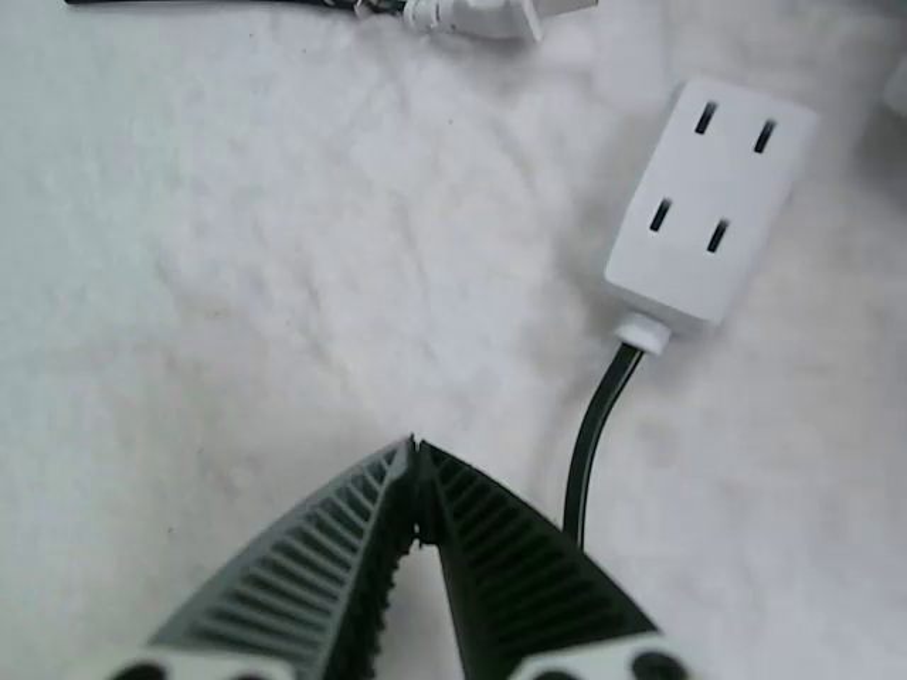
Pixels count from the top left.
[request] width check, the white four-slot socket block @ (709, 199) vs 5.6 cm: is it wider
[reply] no
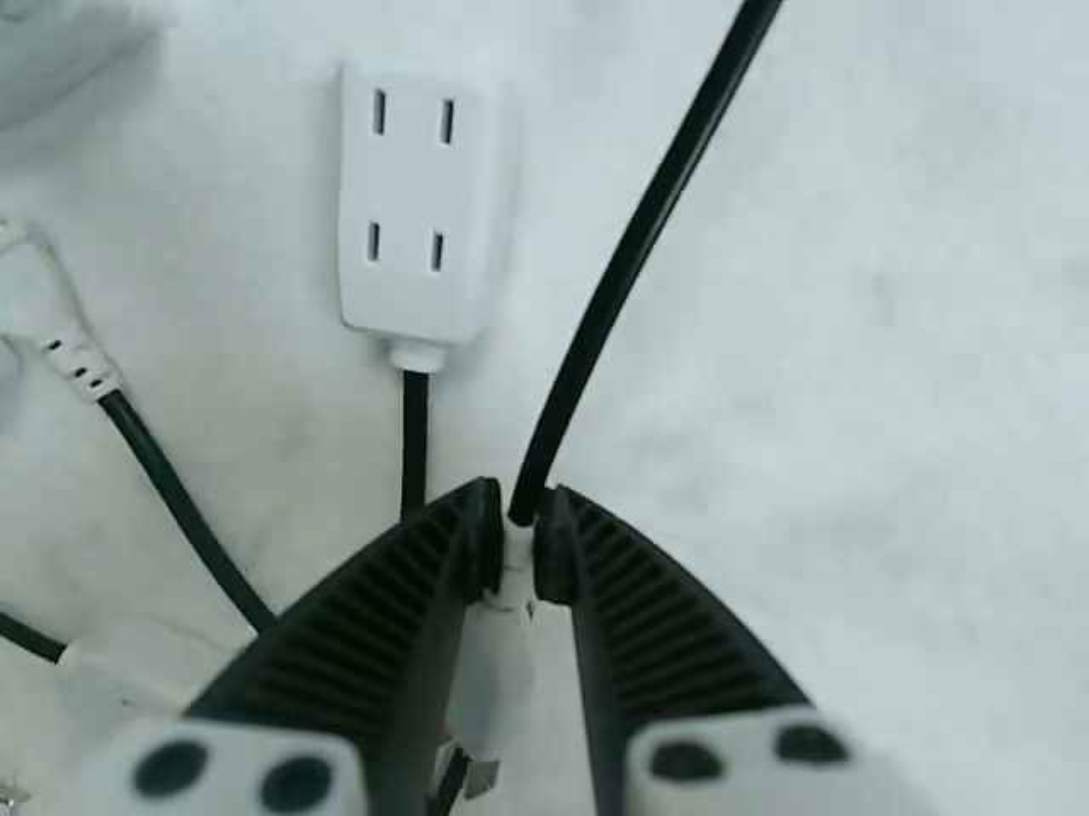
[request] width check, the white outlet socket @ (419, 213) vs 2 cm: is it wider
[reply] yes
